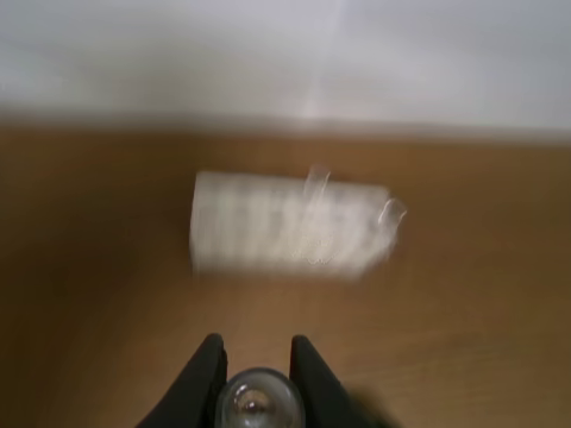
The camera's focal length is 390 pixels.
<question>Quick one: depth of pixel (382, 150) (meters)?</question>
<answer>approx. 0.531 m</answer>
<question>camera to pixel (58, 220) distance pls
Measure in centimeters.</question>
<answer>approx. 41.5 cm</answer>
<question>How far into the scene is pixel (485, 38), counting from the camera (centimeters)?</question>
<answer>approx. 37.0 cm</answer>
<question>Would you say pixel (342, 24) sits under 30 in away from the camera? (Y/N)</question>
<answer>Y</answer>
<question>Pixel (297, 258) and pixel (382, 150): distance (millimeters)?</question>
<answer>approx. 241 mm</answer>
